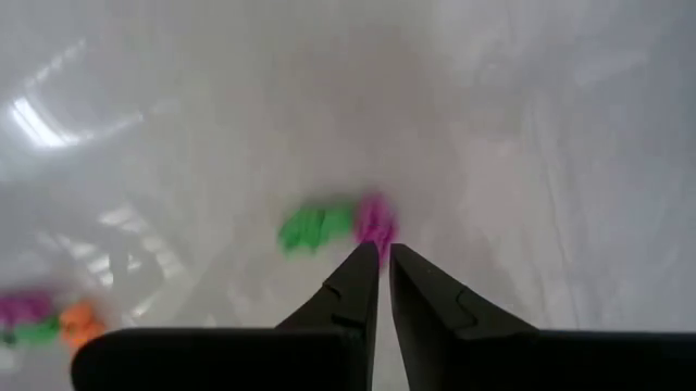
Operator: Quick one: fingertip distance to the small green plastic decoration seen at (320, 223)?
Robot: 4.8 cm
